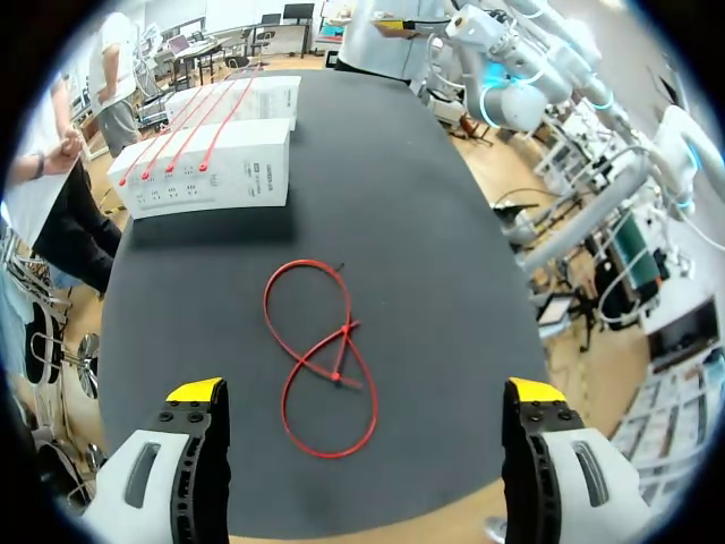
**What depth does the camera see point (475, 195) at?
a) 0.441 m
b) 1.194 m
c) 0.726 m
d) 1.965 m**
a) 0.441 m

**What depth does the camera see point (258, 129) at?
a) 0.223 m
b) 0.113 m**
a) 0.223 m

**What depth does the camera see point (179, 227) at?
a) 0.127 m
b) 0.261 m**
b) 0.261 m

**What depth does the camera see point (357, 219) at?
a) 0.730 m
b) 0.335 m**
b) 0.335 m

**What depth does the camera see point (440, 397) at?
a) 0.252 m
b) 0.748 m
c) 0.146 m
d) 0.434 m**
a) 0.252 m

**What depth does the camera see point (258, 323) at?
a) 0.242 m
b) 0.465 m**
a) 0.242 m

